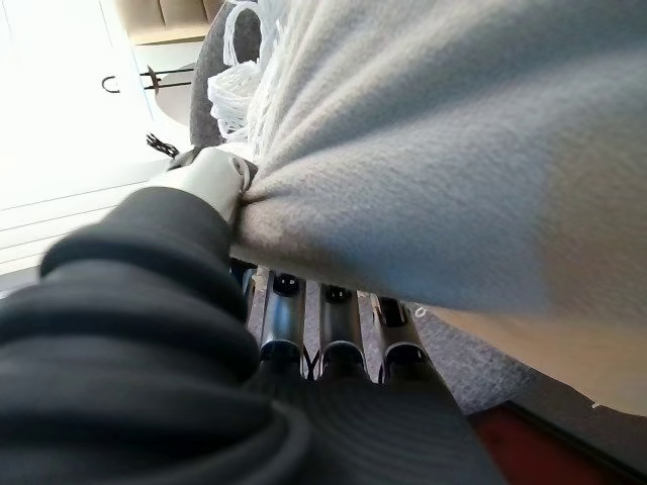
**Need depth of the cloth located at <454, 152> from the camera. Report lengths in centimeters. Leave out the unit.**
7

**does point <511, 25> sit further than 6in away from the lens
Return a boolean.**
False

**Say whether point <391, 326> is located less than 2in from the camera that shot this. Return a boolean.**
False

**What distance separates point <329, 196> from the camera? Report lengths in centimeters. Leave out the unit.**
8

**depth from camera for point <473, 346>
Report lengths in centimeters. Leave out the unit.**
41

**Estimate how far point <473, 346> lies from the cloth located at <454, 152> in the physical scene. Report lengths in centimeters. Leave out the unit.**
43

